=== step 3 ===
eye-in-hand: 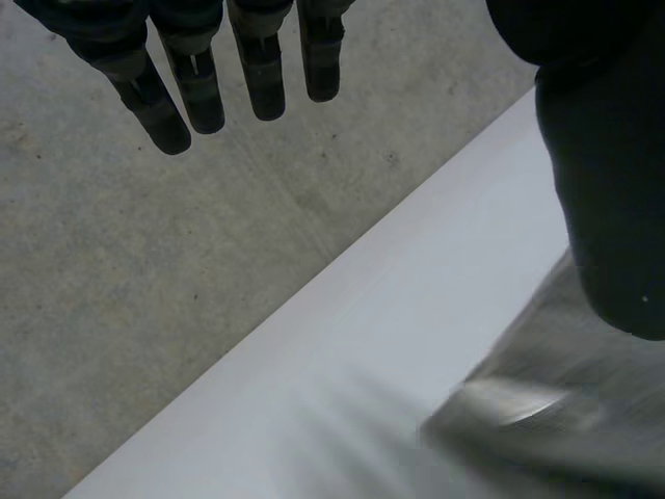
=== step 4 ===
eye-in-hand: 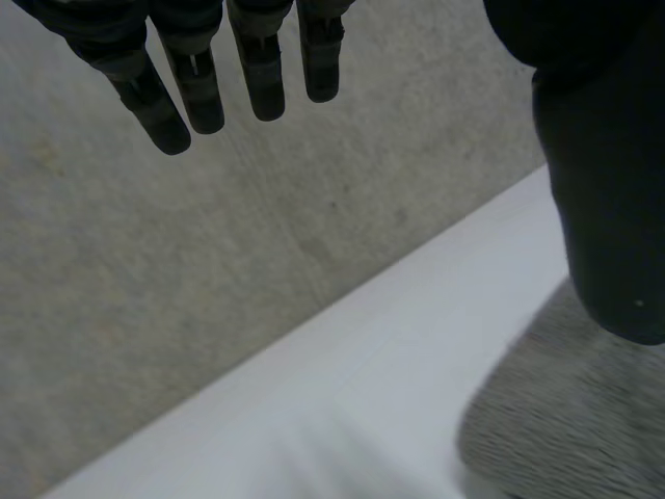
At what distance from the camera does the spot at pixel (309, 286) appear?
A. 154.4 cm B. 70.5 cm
B
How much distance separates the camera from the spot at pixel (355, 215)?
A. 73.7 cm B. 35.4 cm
A
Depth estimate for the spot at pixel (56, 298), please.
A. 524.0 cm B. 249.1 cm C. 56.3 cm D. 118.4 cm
C
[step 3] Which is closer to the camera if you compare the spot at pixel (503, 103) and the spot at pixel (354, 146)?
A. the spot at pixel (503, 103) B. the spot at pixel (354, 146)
B
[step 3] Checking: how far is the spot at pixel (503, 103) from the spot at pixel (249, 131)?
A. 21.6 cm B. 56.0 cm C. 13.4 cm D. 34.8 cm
B
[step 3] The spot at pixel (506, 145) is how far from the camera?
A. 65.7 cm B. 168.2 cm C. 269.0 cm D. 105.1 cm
A
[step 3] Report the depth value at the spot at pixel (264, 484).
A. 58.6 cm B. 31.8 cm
B
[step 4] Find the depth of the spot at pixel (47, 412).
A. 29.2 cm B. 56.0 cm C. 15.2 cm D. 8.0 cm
B
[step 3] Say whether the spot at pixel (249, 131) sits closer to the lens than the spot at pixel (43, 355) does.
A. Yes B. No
B
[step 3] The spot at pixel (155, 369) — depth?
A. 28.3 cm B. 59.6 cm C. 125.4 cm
B
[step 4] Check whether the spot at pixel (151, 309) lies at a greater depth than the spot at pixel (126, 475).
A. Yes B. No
A
